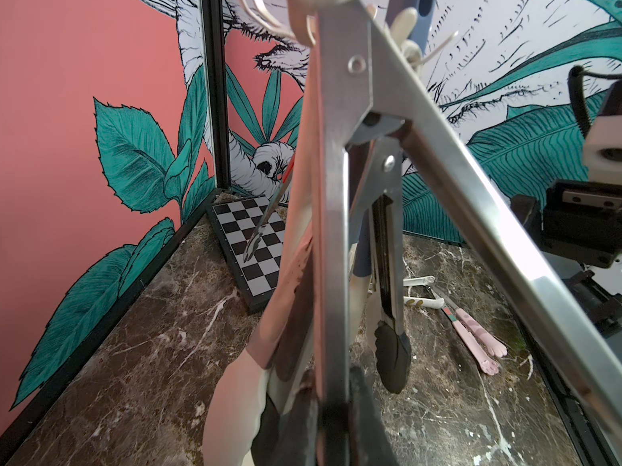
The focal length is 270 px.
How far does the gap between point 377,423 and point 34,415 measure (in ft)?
1.596

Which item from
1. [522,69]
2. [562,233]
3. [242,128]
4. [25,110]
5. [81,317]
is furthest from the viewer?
[242,128]

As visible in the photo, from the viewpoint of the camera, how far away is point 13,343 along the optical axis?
0.340 m

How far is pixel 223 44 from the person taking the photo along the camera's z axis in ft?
1.934

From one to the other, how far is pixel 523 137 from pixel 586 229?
0.480 meters

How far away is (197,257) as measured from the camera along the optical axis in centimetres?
55.1

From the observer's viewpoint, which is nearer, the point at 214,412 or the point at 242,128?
the point at 214,412

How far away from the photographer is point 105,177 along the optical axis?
42.2 centimetres

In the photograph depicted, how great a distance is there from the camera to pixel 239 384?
0.502 feet

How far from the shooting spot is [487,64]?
1.679ft

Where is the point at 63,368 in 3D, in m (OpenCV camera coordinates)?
(-0.342, 0.176, 0.400)

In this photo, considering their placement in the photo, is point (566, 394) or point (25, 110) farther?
point (566, 394)

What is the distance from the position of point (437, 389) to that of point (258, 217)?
1.512 ft

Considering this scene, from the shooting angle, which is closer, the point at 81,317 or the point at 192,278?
the point at 81,317

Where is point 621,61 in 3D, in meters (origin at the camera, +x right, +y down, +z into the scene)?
(0.594, -0.307, 0.468)

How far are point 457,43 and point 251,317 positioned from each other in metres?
0.620

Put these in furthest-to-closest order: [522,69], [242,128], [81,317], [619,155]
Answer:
[242,128], [522,69], [81,317], [619,155]

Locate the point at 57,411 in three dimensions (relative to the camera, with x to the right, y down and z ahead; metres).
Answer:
(-0.303, 0.201, 0.347)

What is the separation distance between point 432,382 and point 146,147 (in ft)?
2.003

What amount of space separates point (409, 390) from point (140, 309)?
0.443 m

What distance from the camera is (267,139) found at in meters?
0.704

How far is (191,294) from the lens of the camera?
487mm

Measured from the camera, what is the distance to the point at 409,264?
0.614m
